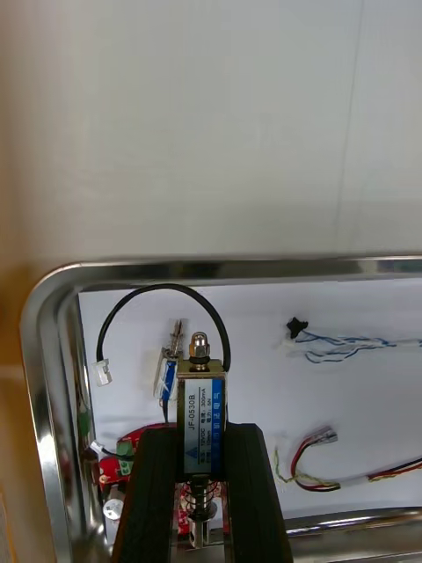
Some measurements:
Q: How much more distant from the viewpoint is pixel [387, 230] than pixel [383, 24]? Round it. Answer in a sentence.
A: Pixel [387, 230] sits deeper in the scene than pixel [383, 24], by 3 cm.
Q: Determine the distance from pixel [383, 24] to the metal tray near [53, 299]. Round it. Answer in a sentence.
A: The direct distance between pixel [383, 24] and the metal tray near [53, 299] works out to 24 cm.
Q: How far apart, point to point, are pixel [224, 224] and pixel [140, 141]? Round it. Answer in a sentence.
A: The real-world distance between pixel [224, 224] and pixel [140, 141] is approximately 7 cm.
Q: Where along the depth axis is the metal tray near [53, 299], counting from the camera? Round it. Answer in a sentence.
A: By my estimate, the metal tray near [53, 299] is 19 cm from the camera.
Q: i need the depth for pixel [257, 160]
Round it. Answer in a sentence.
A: Seen from the camera, pixel [257, 160] lies at a depth of 20 cm.
